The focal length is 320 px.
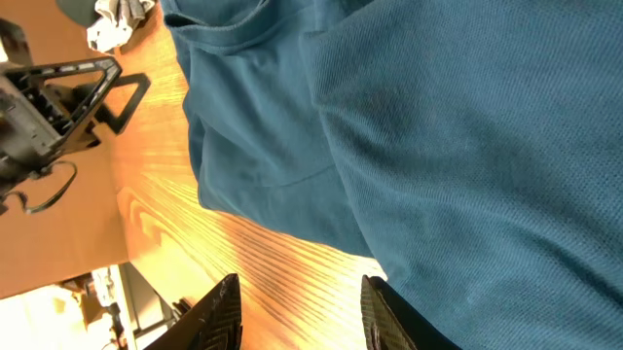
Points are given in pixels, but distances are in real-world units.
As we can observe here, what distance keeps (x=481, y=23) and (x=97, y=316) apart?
2353mm

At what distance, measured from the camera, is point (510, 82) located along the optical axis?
144mm

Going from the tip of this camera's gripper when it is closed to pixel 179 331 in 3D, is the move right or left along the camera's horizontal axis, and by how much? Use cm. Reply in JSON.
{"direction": "left", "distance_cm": 2.4}

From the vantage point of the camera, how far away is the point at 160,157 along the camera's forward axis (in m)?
0.518

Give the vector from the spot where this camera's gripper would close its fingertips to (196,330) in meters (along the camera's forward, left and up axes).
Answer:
(-0.035, 0.021, 0.005)

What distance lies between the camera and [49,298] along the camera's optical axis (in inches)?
69.91

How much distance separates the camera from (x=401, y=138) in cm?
17.5

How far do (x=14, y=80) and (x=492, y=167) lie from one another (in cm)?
33.9

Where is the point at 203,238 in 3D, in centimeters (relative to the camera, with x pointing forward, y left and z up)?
(44.8, 14.8, -9.2)

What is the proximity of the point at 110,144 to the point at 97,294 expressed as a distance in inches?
54.80

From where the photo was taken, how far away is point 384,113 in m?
0.177

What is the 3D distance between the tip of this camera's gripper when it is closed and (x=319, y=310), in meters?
0.209

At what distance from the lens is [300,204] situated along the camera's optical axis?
0.258m

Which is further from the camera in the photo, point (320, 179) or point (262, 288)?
point (262, 288)

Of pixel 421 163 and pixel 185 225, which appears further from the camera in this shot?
pixel 185 225

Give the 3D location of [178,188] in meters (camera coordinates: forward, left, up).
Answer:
(0.485, 0.200, -0.021)

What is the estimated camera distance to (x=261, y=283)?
0.352m

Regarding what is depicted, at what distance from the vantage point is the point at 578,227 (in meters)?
0.131

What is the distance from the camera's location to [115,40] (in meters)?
0.464

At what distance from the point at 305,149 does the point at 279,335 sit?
22.6 cm

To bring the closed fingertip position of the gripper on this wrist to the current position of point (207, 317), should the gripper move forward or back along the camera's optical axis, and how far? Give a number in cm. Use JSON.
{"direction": "back", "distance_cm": 3.0}

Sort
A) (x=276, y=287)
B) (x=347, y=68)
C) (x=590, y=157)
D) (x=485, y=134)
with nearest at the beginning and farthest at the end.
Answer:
(x=590, y=157)
(x=485, y=134)
(x=347, y=68)
(x=276, y=287)

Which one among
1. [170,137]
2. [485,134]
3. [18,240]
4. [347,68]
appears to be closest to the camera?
[485,134]

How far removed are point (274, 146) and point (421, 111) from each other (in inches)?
5.02

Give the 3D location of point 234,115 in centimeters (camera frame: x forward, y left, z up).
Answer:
(27.8, 6.5, 5.2)

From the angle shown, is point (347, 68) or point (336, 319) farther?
point (336, 319)

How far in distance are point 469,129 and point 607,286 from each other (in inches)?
3.38
